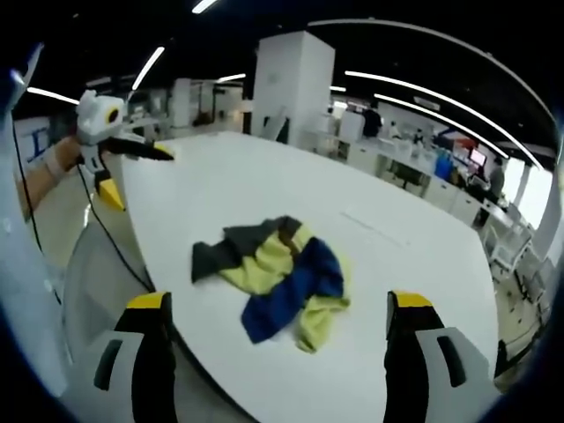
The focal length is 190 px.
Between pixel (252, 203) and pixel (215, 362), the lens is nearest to pixel (215, 362).
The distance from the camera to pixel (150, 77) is 338.3cm.
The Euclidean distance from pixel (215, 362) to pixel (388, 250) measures 49.8cm.
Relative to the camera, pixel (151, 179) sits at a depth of 69.5cm.
